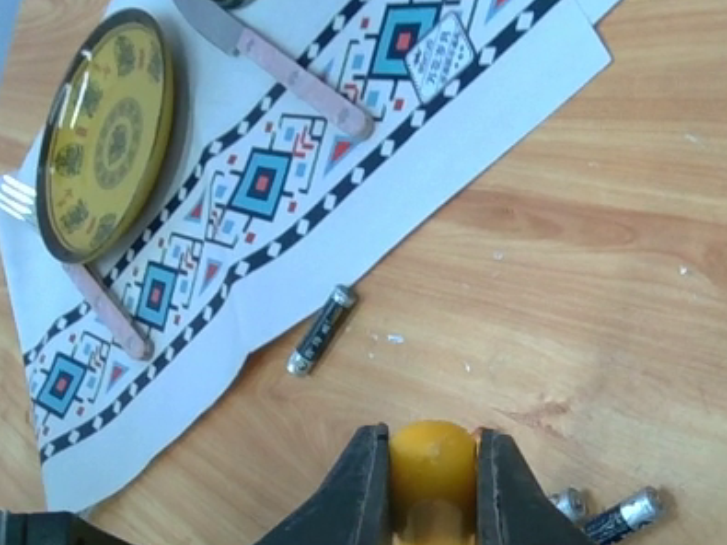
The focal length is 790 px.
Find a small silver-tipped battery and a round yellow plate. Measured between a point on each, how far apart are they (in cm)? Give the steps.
Small silver-tipped battery: at (343, 301), depth: about 31.4 cm
Round yellow plate: at (109, 118), depth: about 47.7 cm
Offset across the image: about 20.2 cm
Depth offset = 47.7 - 31.4 = 16.3 cm
Distance = sqrt(offset across the image^2 + depth offset^2) = sqrt(20.2^2 + 16.3^2) = 26.0 cm
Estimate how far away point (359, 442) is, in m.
0.14
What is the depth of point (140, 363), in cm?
41.6
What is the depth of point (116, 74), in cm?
47.7
